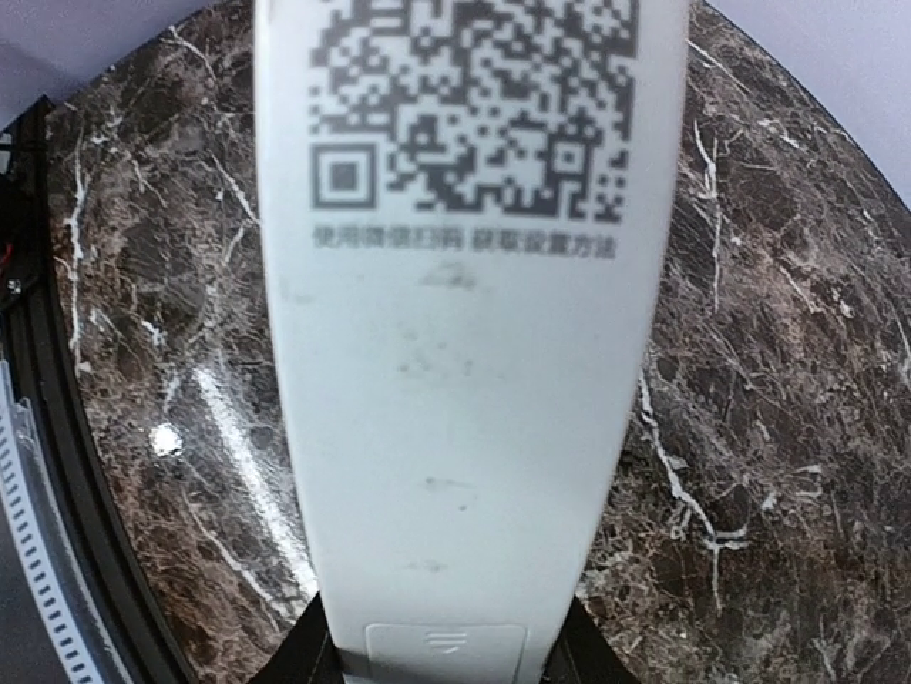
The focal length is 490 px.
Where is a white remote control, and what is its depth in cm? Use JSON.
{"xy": [466, 160], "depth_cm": 3.7}
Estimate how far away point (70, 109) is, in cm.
40.8
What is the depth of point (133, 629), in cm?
25.2
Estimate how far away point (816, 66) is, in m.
0.34
